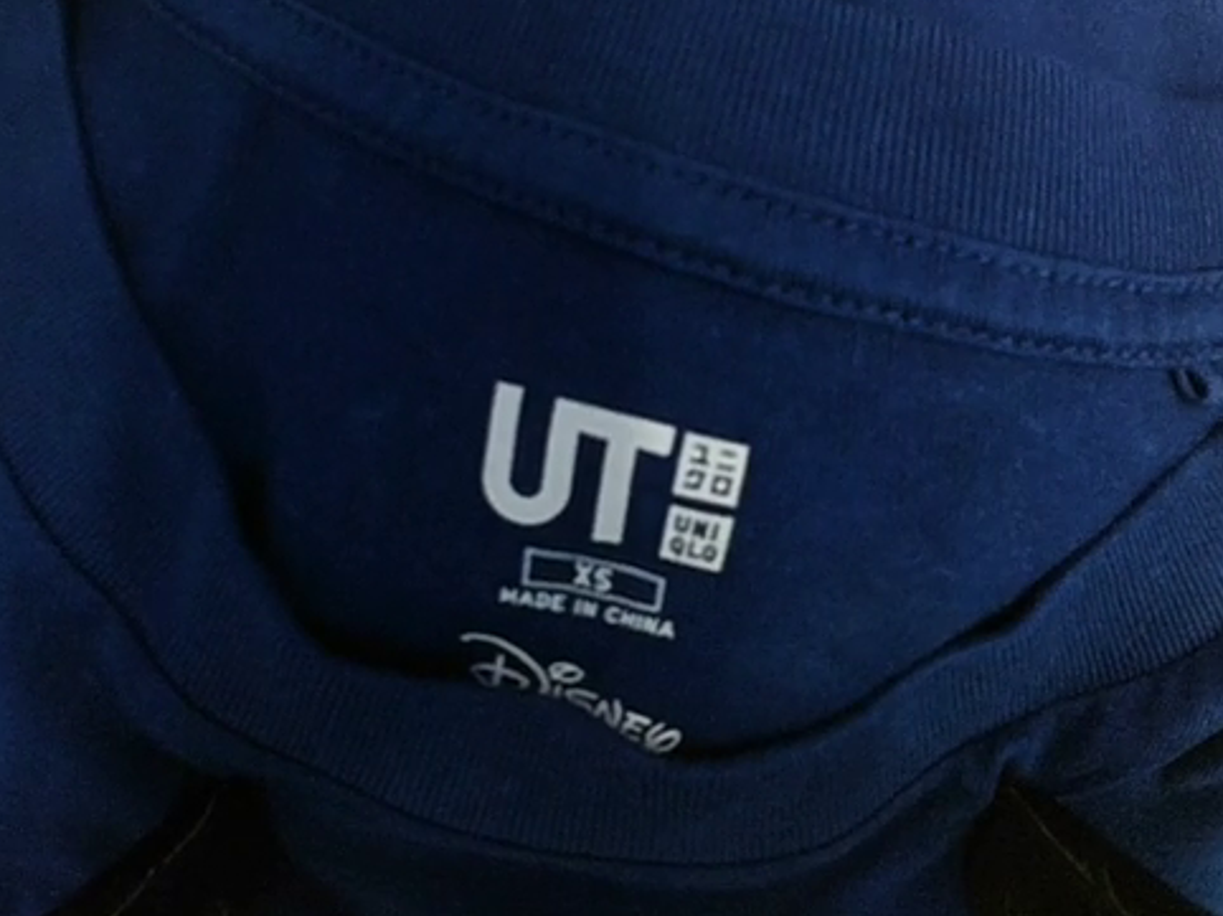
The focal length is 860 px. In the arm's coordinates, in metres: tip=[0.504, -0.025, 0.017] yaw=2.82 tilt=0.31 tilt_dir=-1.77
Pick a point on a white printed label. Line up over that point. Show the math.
White printed label: pixel (605, 506)
Spot straight below the gripper: (612, 840)
Offset right in the picture ~ 0.001 m
Offset up in the picture ~ 0.045 m
Picture right, in the arm's axes = (cos(yaw), sin(yaw)) = (cos(2.82), sin(2.82)) = (-0.949, 0.316)
Picture up, in the arm's axes = (-sin(yaw), cos(yaw)) = (-0.316, -0.949)
Move = offset right * picture right + offset up * picture up = 0.001 * (-0.949, 0.316) + 0.045 * (-0.316, -0.949) = (-0.015, -0.042) m
Goal = tip + move = (0.504, -0.025) + (-0.015, -0.042) = (0.489, -0.067) m
Length of the move = sqrt((-0.015)**2 + (-0.042)**2) = 0.045 m
Lined up before moving (within 0.02 m)? 0.045 >= 0.02, so no
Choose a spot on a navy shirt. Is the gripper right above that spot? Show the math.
Navy shirt: pixel (539, 49)
Spot straight below the gripper: (612, 840)
Offset right in the picture ~ -0.004 m
Offset up in the picture ~ 0.085 m
Picture right, in the arm's axes = (cos(yaw), sin(yaw)) = (cos(2.82), sin(2.82)) = (-0.949, 0.316)
Picture up, in the arm's axes = (-sin(yaw), cos(yaw)) = (-0.316, -0.949)
Move = offset right * picture right + offset up * picture up = -0.004 * (-0.949, 0.316) + 0.085 * (-0.316, -0.949) = (-0.023, -0.082) m
Goal = tip + move = (0.504, -0.025) + (-0.023, -0.082) = (0.481, -0.107) m
Length of the move = sqrt((-0.023)**2 + (-0.082)**2) = 0.085 m
Lined up (within 0.02 m)? 0.085 >= 0.02, so no
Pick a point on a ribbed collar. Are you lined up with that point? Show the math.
Ribbed collar: pixel (792, 186)
Spot straight below the gripper: (612, 840)
Offset right in the picture ~ 0.017 m
Offset up in the picture ~ 0.072 m
Picture right, in the arm's axes = (cos(yaw), sin(yaw)) = (cos(2.82), sin(2.82)) = (-0.949, 0.316)
Picture up, in the arm's axes = (-sin(yaw), cos(yaw)) = (-0.316, -0.949)
Move = offset right * picture right + offset up * picture up = 0.017 * (-0.949, 0.316) + 0.072 * (-0.316, -0.949) = (-0.039, -0.063) m
Goal = tip + move = (0.504, -0.025) + (-0.039, -0.063) = (0.465, -0.088) m
Length of the move = sqrt((-0.039)**2 + (-0.063)**2) = 0.074 m
Lined up (within 0.02 m)? 0.074 >= 0.02, so no
